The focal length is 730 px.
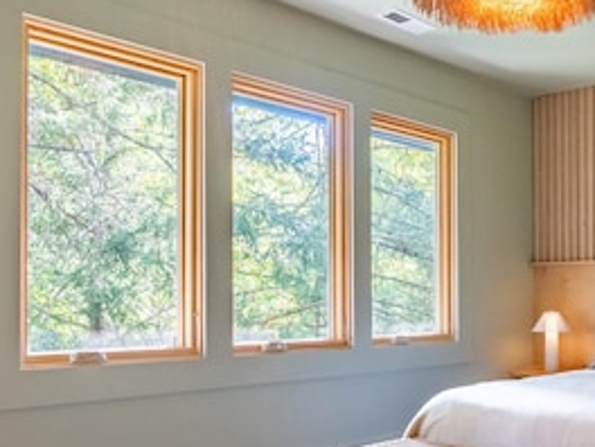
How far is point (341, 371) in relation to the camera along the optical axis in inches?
158

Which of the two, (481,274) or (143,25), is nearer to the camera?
(143,25)

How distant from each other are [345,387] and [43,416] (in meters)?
1.68

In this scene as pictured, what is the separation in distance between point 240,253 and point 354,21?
4.77ft

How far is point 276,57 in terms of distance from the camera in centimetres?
390

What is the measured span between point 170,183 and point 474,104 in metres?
2.44

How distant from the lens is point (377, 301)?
4422 millimetres

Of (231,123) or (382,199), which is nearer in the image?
(231,123)

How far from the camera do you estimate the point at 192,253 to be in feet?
11.6

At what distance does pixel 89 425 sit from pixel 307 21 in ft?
7.68

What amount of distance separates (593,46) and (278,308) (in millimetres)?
2455

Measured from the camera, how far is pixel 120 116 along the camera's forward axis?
3452 millimetres

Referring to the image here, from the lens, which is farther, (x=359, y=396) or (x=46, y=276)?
(x=359, y=396)

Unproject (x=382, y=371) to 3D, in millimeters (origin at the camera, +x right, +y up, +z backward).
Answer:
(511, -883, -4245)

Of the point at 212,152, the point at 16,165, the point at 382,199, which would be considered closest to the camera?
the point at 16,165

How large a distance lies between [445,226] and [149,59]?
226 centimetres

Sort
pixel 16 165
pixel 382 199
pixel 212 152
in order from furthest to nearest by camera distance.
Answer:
1. pixel 382 199
2. pixel 212 152
3. pixel 16 165

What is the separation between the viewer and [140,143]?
11.5 feet

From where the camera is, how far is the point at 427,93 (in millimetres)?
4701

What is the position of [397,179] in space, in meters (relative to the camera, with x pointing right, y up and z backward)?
(0.65, 0.27, -4.66)

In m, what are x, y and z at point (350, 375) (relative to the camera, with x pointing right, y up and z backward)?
(0.31, -0.87, -4.08)

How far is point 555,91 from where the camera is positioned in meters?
5.37

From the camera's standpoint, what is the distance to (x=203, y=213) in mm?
3547
